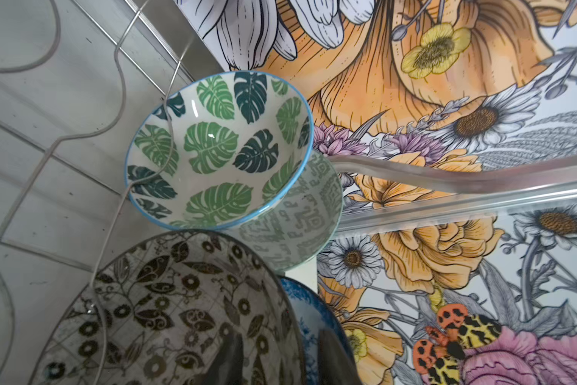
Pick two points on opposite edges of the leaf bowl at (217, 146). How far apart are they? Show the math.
True span ≈ 11.9 cm
Edge pixels: (133, 203), (306, 101)
Apparent span = √((306 − 133)² + (203 − 101)²) = 201 px
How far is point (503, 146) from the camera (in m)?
0.400
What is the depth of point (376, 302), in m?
0.531
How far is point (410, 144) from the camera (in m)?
0.404
